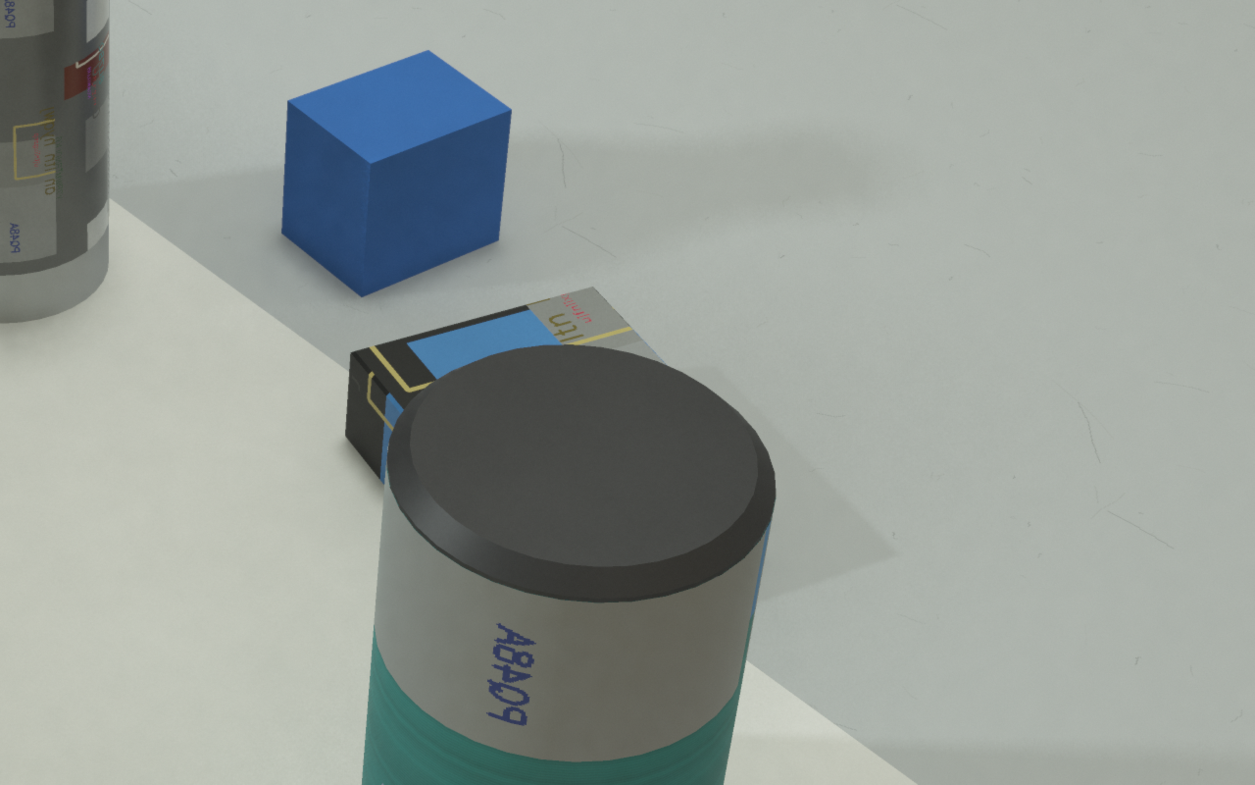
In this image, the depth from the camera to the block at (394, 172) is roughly 75.4 cm.
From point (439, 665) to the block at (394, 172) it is 23.3 cm.
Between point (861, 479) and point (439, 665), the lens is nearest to point (439, 665).
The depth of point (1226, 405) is 77.6 cm.
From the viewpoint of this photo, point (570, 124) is 84.9 cm away.
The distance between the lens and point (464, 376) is 56.8 cm.
